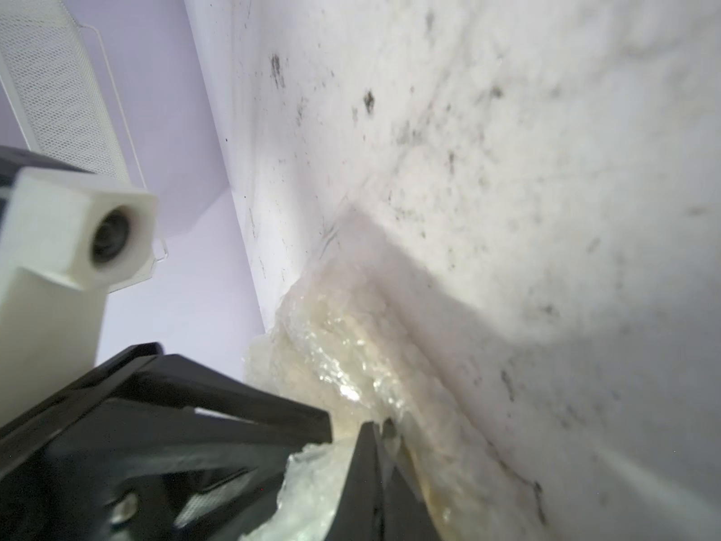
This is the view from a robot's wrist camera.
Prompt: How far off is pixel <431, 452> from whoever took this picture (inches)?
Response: 3.3 inches

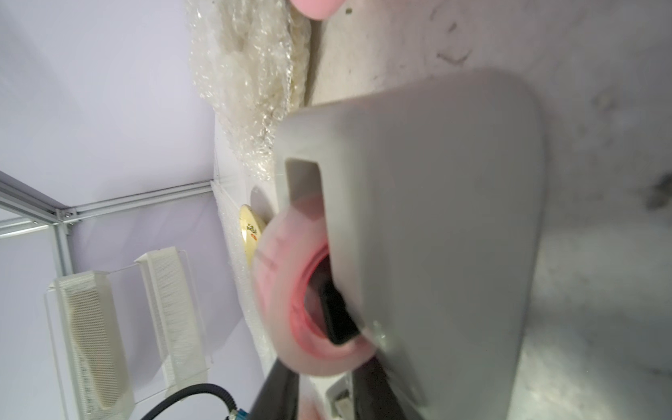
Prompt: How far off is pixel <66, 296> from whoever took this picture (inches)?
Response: 21.8 inches

